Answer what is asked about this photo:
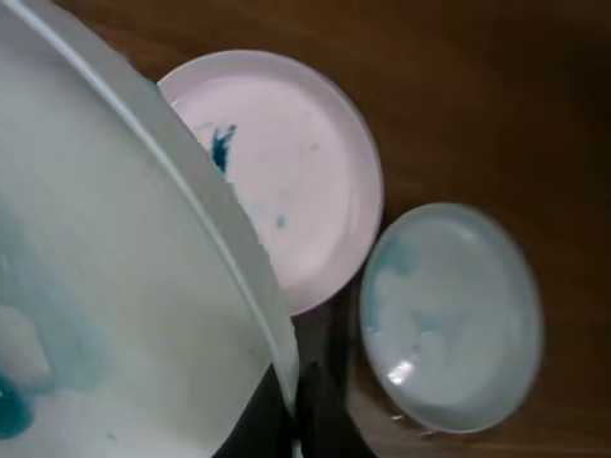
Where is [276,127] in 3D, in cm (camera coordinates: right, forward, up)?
(-2.1, 30.6, 7.5)

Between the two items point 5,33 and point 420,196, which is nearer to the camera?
point 5,33

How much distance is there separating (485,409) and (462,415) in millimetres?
24

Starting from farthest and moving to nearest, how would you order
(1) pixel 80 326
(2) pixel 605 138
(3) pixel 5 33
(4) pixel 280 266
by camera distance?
(2) pixel 605 138, (4) pixel 280 266, (1) pixel 80 326, (3) pixel 5 33

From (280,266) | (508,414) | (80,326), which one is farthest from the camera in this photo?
(508,414)

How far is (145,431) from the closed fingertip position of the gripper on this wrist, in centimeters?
6.8

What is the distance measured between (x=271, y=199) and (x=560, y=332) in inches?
12.66

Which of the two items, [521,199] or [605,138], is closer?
[521,199]

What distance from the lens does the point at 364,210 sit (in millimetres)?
317

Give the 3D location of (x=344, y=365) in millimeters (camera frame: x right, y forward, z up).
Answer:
(29, 312, -103)

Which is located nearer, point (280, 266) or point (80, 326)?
point (80, 326)

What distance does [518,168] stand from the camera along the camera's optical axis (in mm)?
433

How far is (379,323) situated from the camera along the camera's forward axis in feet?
1.056

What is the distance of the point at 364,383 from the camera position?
316mm

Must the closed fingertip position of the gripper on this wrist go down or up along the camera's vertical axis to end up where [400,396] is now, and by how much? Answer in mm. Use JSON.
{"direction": "down", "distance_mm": 94}

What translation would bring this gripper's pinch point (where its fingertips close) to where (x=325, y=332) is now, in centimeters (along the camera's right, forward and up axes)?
(1.7, 21.6, -4.3)

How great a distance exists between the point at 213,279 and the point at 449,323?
30.2cm

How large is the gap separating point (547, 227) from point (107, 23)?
445 mm

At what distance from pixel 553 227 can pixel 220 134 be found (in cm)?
35.7

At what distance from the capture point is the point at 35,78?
8.9cm

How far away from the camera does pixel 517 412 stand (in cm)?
36.9

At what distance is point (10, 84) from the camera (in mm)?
92

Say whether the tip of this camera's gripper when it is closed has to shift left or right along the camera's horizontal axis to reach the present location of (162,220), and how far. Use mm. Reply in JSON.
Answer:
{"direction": "left", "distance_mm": 30}

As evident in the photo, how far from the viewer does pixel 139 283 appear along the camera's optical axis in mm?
104

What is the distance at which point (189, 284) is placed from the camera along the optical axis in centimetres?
9.8

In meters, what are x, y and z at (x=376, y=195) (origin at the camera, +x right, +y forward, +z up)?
(0.054, 0.317, 0.026)

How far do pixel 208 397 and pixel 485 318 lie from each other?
31.6cm
